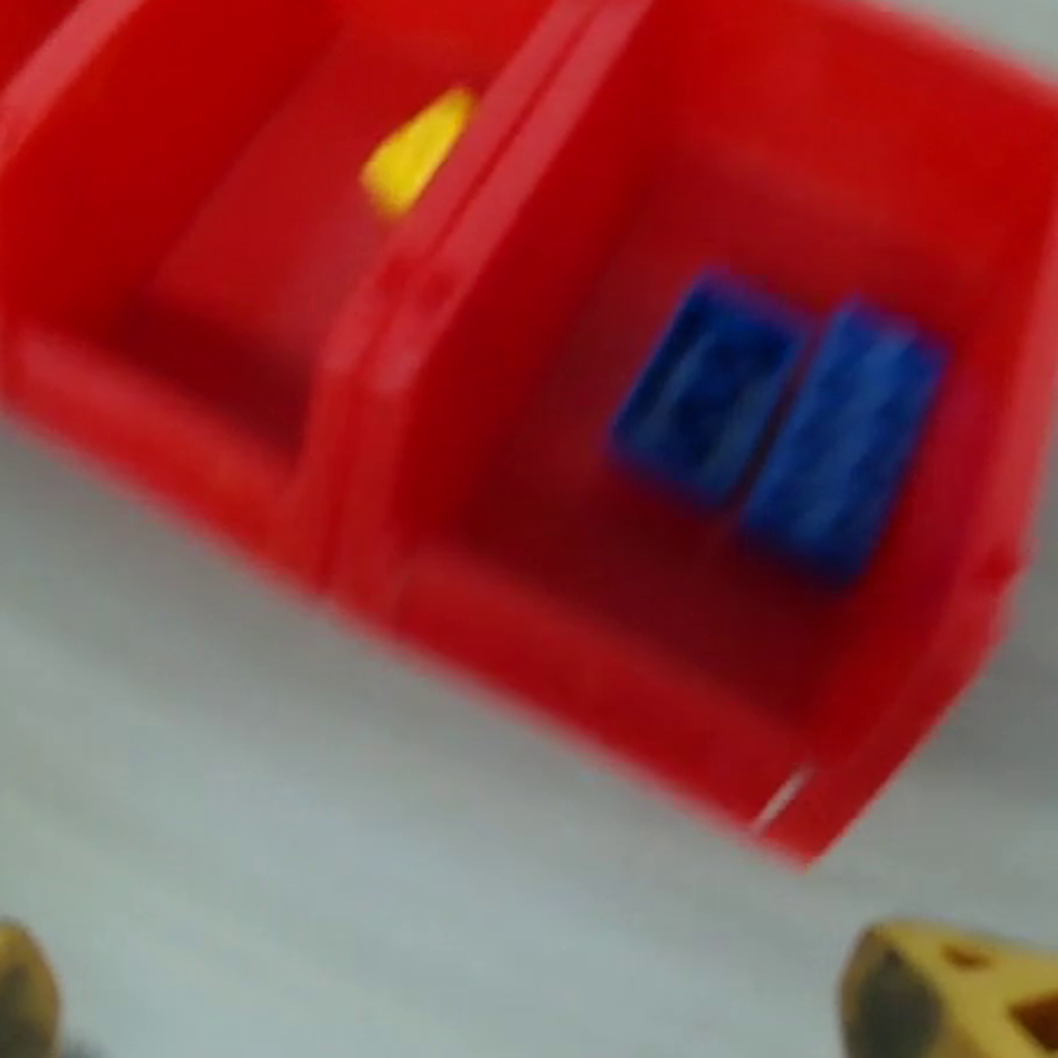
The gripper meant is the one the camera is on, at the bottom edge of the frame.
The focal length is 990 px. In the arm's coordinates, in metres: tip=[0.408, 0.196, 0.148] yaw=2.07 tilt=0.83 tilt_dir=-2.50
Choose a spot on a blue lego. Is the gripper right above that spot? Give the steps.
Blue lego: pixel (690, 423)
Going straight down, the gripper lands at: (556, 910)
Error right in the picture ~ 0.036 m
Error up in the picture ~ 0.110 m
Picture right, in the arm's axes = (cos(yaw), sin(yaw)) = (cos(2.07), sin(2.07)) = (-0.479, 0.878)
Picture up, in the arm's axes = (-sin(yaw), cos(yaw)) = (-0.878, -0.479)
Move = error right * picture right + error up * picture up = 0.036 * (-0.479, 0.878) + 0.110 * (-0.878, -0.479) = (-0.114, -0.021) m
Goal = tip + move = (0.408, 0.196) + (-0.114, -0.021) = (0.294, 0.175) m
Length of the move = sqrt((-0.114)**2 + (-0.021)**2) = 0.116 m
Lined up (within 0.02 m)? 0.116 >= 0.02, so no
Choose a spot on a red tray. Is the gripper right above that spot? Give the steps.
Red tray: pixel (78, 146)
Going straight down, the gripper lands at: (556, 910)
Error right in the picture ~ -0.110 m
Error up in the picture ~ 0.180 m
Picture right, in the arm's axes = (cos(yaw), sin(yaw)) = (cos(2.07), sin(2.07)) = (-0.479, 0.878)
Picture up, in the arm's axes = (-sin(yaw), cos(yaw)) = (-0.878, -0.479)
Move = error right * picture right + error up * picture up = -0.110 * (-0.479, 0.878) + 0.180 * (-0.878, -0.479) = (-0.105, -0.183) m
Goal = tip + move = (0.408, 0.196) + (-0.105, -0.183) = (0.303, 0.013) m
Length of the move = sqrt((-0.105)**2 + (-0.183)**2) = 0.211 m
Lined up (within 0.02 m)? 0.211 >= 0.02, so no
